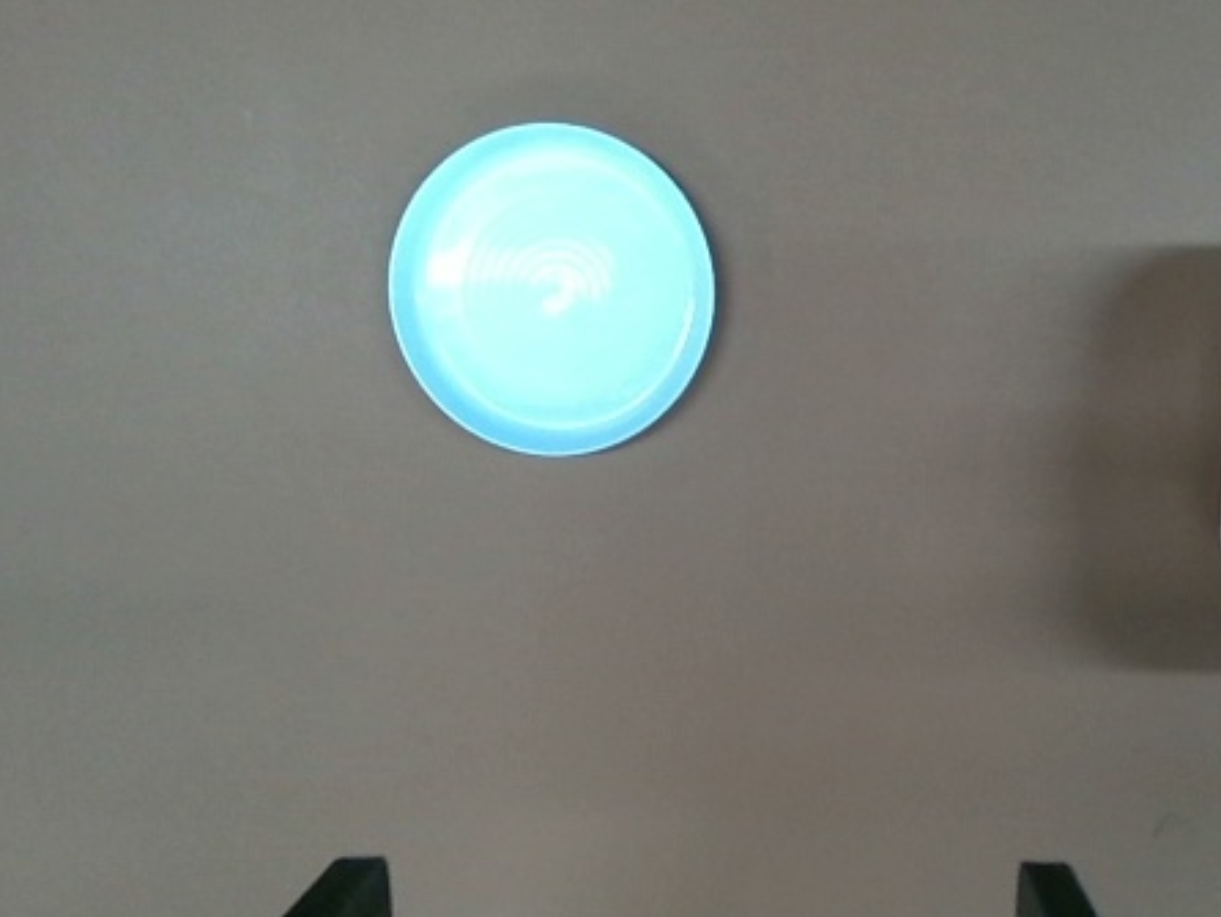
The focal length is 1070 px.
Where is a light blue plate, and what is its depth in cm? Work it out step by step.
Position in the image: (551, 261)
Opposite edges: (551, 124), (551, 455)
Size in pixels = 455 - 124 = 331 px
Physical size: about 18.6 cm
Distance = focal length * physical size / size in pixels = 1070 * 18.6 / 331 = 60.1 cm
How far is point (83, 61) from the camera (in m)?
0.60
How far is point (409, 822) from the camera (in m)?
0.68
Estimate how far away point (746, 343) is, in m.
0.62
